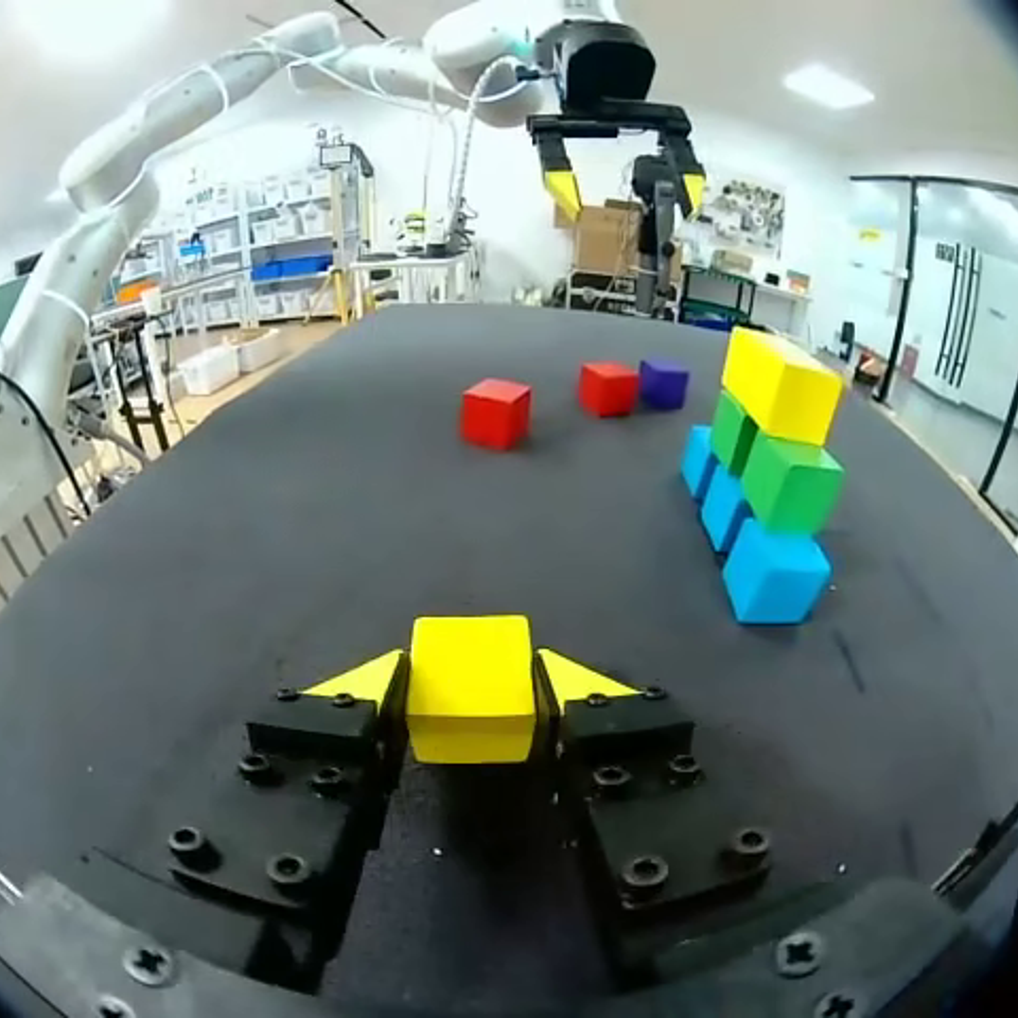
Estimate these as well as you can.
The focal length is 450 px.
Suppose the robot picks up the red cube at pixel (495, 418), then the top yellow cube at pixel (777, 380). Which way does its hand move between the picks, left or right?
Right
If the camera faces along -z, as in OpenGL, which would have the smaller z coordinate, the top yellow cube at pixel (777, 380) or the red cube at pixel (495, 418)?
The red cube
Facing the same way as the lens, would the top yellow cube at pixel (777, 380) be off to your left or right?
Right
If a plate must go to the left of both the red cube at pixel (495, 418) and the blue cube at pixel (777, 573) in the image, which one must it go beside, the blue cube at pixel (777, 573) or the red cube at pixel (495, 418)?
The red cube
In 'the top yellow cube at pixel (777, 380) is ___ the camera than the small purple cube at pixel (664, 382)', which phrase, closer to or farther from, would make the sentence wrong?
Farther from
